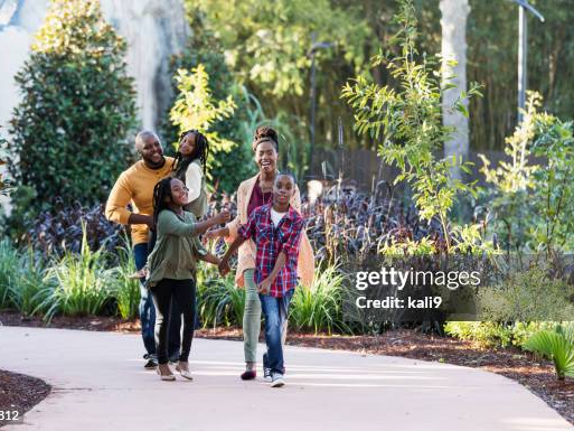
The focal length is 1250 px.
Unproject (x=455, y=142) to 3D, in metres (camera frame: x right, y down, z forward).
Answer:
(3.48, -1.50, 25.74)

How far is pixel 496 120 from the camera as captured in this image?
4047cm

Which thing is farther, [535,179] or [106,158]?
[106,158]

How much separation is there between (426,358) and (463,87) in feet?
51.6

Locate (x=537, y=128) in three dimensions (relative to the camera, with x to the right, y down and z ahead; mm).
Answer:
(2631, -916, 13130)

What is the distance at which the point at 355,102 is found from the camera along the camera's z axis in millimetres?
10917

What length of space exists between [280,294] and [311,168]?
21.3 m

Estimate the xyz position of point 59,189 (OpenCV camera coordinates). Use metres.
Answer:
(-3.06, -0.35, 16.83)

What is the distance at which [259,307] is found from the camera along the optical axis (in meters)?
8.51

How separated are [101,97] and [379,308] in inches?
287

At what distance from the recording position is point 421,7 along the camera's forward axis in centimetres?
3858

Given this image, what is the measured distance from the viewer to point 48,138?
16.7 m

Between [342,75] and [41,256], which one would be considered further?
[342,75]

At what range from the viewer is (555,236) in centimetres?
1236

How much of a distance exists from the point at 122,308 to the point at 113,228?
2176 millimetres

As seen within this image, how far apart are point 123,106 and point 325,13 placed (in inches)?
767

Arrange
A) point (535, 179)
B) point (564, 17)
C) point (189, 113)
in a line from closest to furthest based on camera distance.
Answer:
1. point (535, 179)
2. point (189, 113)
3. point (564, 17)

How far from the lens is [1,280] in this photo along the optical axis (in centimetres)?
1318

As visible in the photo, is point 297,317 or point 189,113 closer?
point 297,317

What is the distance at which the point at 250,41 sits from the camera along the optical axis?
121ft

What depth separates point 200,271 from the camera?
39.5 ft

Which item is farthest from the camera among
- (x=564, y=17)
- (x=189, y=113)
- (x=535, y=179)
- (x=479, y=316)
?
(x=564, y=17)

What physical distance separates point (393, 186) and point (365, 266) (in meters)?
1.56
